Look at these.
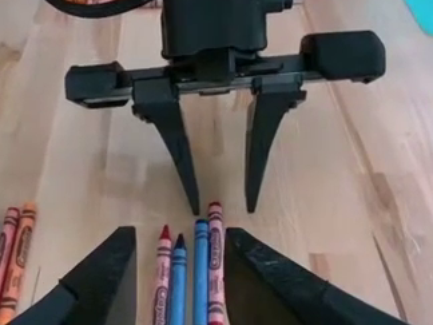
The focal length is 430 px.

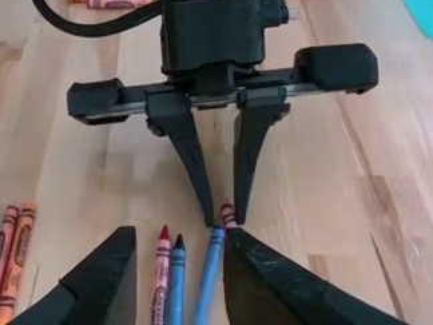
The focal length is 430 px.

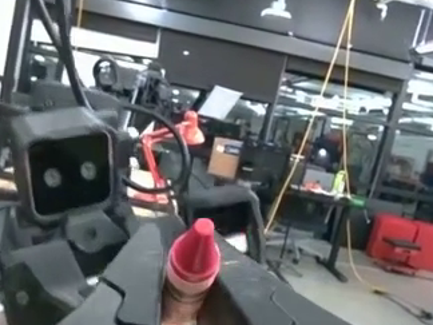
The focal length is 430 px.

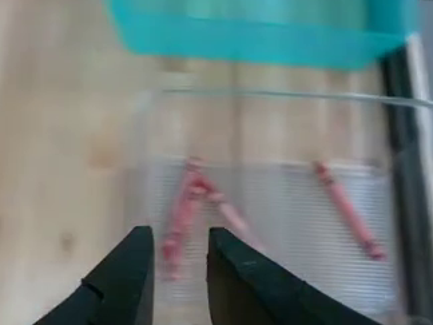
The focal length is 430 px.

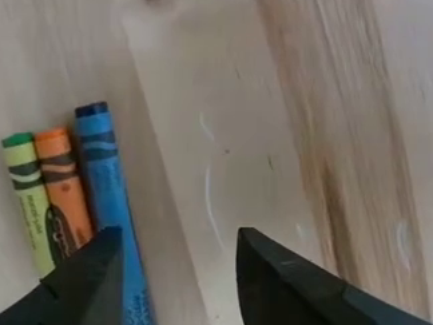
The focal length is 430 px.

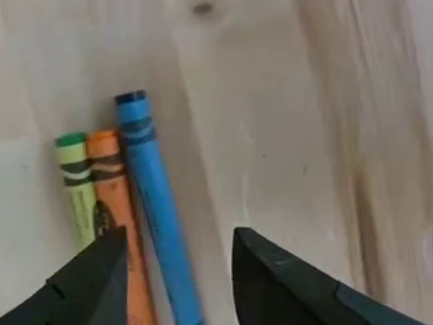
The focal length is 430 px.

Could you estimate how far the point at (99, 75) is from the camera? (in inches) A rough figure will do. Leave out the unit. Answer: 5
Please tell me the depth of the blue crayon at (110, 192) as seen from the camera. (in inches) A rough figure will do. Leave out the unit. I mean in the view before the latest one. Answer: 4
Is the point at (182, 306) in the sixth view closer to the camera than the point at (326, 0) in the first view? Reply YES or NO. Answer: YES
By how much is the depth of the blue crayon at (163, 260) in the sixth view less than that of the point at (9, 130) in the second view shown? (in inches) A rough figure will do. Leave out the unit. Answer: 8
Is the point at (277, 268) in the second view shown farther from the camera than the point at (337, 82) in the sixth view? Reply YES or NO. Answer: NO
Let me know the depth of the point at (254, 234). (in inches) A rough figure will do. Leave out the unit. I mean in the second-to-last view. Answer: 4
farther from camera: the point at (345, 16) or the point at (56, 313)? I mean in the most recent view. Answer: point at (345, 16)
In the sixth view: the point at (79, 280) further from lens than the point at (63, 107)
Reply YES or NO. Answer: NO
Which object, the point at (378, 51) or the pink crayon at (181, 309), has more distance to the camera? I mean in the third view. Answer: point at (378, 51)
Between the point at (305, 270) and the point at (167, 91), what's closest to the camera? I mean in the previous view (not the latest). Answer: point at (305, 270)
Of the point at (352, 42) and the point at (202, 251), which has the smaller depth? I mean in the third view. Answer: point at (202, 251)
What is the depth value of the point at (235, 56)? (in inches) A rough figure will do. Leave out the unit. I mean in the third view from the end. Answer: 16
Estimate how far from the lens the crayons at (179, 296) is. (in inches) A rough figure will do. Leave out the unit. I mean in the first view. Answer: 10
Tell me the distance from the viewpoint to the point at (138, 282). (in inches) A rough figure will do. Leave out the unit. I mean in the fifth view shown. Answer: 4
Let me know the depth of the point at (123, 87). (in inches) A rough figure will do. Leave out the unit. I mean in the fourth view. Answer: 15
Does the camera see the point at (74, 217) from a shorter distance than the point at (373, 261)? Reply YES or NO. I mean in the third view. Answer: YES
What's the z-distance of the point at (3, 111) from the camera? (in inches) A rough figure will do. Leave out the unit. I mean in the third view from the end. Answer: 14
